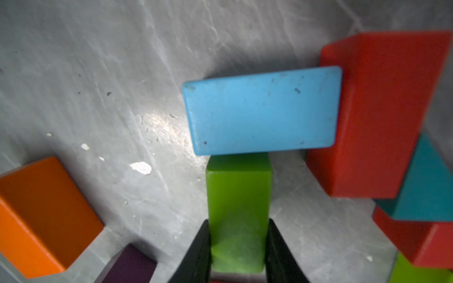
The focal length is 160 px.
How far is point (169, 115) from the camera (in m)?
0.088
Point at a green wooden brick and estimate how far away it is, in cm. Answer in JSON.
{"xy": [238, 174], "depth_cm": 6.7}
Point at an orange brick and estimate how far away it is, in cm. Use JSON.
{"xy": [51, 224], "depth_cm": 9.4}
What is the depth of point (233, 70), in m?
0.079
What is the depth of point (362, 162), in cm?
6.1
